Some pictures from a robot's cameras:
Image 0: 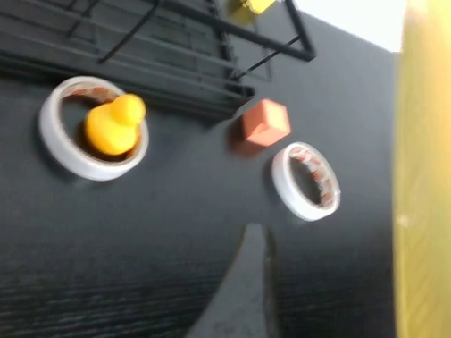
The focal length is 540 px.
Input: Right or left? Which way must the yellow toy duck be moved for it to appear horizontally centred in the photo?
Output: Right.
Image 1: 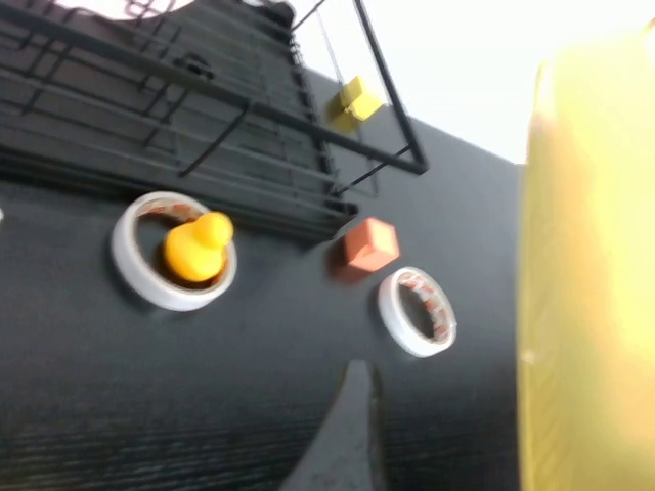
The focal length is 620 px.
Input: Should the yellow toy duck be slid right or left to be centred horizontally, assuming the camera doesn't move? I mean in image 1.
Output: Right.
